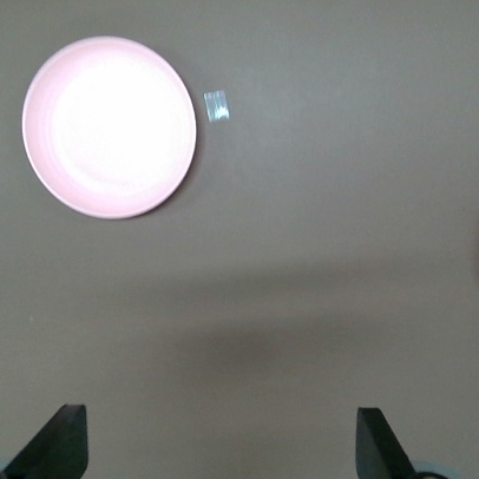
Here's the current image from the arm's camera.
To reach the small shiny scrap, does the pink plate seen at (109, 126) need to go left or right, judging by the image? right
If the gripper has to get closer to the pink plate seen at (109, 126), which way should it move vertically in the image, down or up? up
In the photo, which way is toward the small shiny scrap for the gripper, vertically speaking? up
